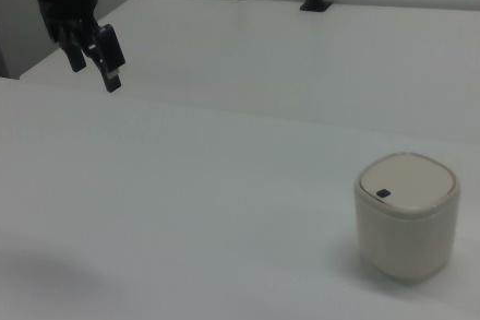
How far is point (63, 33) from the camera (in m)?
0.90
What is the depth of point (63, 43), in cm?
92.4
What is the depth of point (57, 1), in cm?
83.0
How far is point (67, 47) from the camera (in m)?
0.94
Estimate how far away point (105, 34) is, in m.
0.85
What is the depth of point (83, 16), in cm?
85.2
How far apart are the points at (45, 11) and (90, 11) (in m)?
0.06
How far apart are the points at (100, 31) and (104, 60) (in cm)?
4.1
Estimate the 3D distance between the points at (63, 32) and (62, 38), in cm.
2.2
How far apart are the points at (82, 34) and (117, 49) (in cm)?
5.1
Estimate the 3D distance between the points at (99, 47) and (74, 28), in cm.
5.3
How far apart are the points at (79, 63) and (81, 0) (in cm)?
15.0
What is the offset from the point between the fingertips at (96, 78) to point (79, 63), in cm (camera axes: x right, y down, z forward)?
-2.9, -2.3, 1.9
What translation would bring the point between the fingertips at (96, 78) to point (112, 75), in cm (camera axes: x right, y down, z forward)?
3.2, 0.2, -5.1
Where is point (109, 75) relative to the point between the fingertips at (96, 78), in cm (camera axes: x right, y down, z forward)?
2.8, 0.2, -5.5
